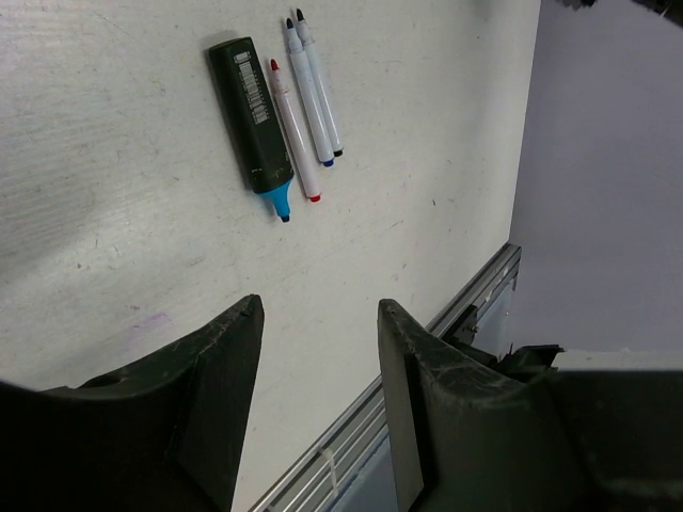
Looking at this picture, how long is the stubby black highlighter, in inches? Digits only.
3.9
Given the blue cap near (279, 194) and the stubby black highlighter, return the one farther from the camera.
blue cap
